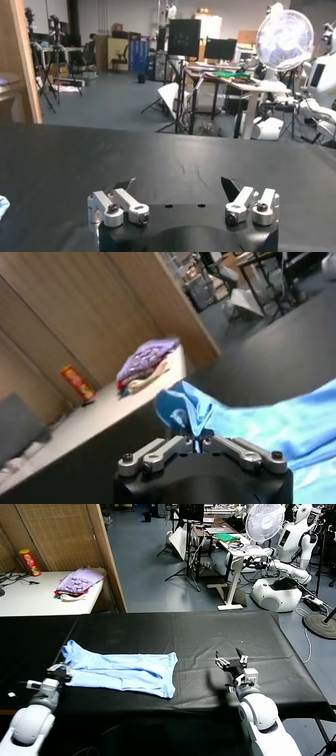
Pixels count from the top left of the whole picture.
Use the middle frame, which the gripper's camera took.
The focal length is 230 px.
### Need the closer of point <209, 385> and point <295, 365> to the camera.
point <295, 365>

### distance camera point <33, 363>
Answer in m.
1.615

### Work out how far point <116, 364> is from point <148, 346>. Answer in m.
0.536

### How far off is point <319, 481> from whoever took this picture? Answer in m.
0.196

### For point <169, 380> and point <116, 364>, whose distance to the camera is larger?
point <116, 364>

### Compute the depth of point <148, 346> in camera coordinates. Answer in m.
0.901

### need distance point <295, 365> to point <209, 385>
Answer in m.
0.188

